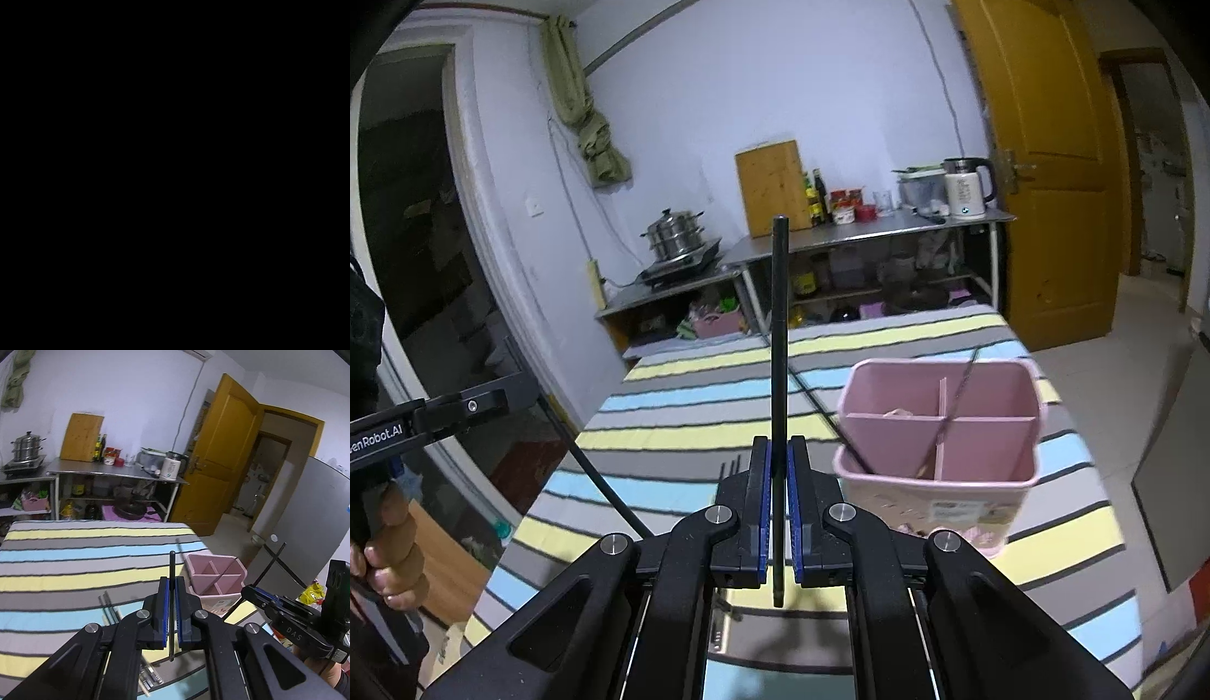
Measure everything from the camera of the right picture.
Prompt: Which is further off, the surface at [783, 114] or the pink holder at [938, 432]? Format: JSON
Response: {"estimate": "surface at [783, 114]"}

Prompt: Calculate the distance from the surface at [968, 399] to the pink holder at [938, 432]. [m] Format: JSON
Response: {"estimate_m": 0.050}

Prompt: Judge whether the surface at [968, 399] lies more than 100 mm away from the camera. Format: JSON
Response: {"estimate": true}

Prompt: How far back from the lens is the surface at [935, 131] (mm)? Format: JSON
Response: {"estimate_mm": 1247}

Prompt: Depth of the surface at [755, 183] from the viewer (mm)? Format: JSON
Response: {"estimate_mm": 1481}

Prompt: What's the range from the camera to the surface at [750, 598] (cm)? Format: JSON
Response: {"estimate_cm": 24.0}

